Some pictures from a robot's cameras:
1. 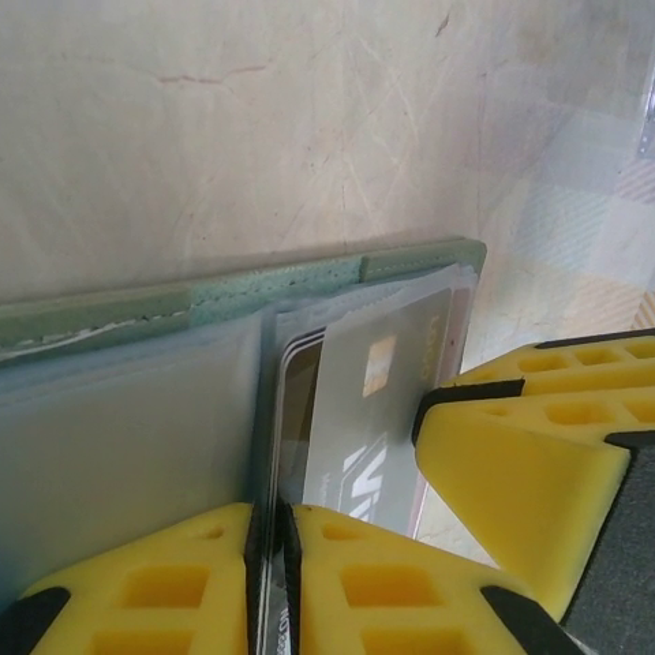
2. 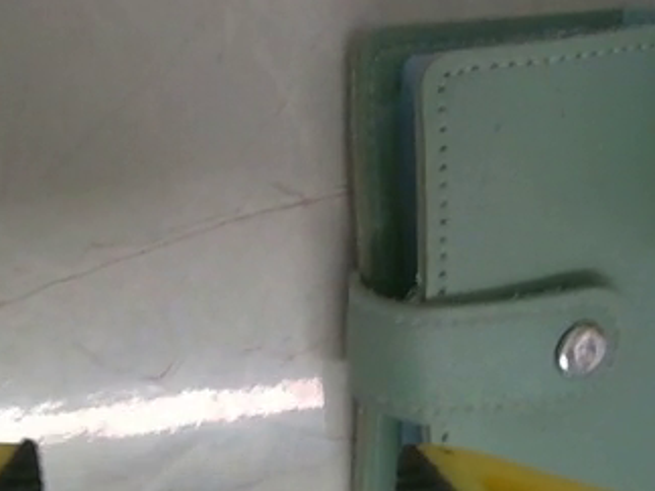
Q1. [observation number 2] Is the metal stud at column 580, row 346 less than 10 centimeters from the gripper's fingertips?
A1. Yes

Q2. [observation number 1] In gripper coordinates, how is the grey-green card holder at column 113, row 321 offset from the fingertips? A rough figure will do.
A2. Should be 2 centimeters left, 5 centimeters up and 1 centimeter back.

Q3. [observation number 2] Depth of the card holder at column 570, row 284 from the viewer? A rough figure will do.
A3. Depth: 14 centimeters.

